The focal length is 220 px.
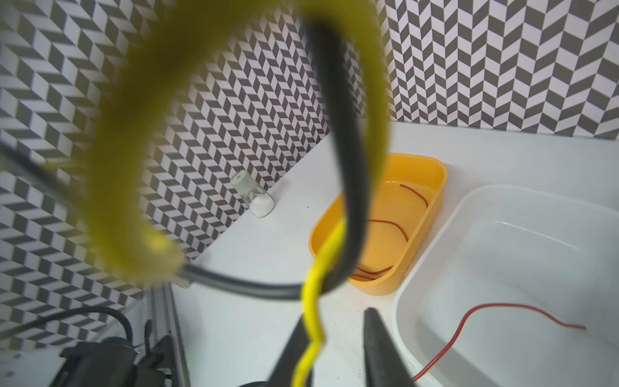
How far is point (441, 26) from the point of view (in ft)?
1.401

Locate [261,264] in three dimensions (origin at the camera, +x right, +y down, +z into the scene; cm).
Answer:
(-15.4, 14.1, 50.1)

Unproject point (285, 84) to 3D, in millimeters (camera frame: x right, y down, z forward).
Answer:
(-135, -346, 685)

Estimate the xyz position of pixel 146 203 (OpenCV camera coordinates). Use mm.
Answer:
(-456, 7, 538)

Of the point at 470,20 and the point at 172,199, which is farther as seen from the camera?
the point at 172,199

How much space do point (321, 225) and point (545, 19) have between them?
46.5 cm

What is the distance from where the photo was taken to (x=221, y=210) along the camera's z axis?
657 millimetres

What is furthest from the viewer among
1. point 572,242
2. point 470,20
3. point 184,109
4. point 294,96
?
point 294,96

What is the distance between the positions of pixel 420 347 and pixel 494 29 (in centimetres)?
49.4

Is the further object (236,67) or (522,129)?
(236,67)

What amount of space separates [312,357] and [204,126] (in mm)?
643

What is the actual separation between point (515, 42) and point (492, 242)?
12.66 inches

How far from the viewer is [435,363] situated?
24.8 cm

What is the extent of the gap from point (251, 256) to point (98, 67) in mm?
477

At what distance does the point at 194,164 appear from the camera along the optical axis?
584 mm

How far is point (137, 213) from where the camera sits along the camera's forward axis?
2.63 inches

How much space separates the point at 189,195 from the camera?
59.4cm

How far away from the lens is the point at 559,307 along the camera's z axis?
24.3cm

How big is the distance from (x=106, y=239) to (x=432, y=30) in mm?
576

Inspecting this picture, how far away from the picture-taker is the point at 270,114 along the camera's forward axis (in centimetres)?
68.0

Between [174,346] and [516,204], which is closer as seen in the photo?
[516,204]

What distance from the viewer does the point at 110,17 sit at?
422 millimetres

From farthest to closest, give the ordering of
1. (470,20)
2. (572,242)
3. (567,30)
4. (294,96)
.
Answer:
(294,96)
(470,20)
(567,30)
(572,242)
